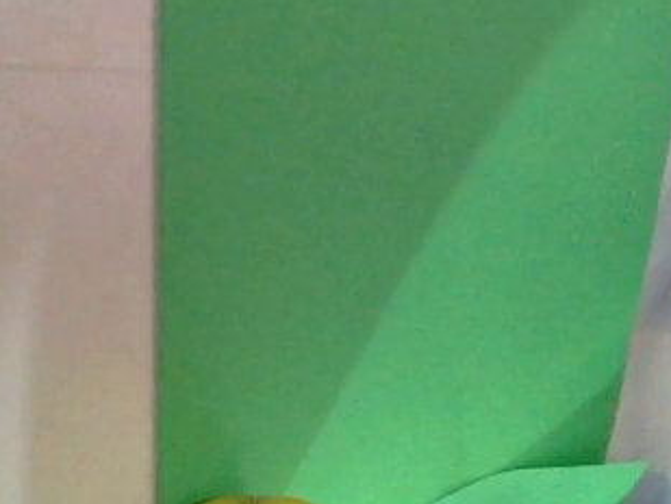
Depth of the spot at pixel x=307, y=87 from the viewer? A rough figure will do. The distance from the camera to the spot at pixel x=307, y=87 is 9 centimetres.
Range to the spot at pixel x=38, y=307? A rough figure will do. From where the picture was taken, the spot at pixel x=38, y=307 is about 7 centimetres away.
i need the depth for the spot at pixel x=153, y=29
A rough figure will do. The spot at pixel x=153, y=29 sits 7 centimetres from the camera.
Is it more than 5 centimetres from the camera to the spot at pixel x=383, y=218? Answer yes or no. yes
